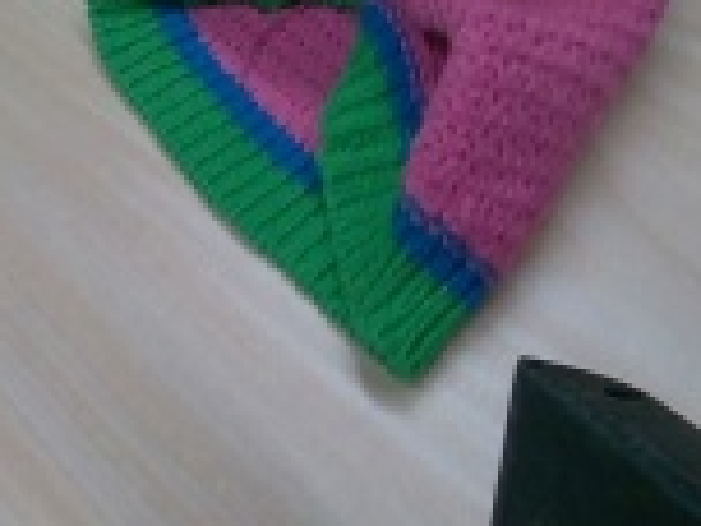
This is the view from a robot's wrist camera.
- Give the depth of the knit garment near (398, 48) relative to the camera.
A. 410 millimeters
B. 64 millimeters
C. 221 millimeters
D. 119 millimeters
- C
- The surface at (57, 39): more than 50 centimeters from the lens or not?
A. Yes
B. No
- B
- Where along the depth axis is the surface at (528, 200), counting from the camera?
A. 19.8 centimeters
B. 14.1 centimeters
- A
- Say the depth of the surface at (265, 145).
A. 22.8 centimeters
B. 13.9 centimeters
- A
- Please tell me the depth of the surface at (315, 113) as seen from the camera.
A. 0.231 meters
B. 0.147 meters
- A
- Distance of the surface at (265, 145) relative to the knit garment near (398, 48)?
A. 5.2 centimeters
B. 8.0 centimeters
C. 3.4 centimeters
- C
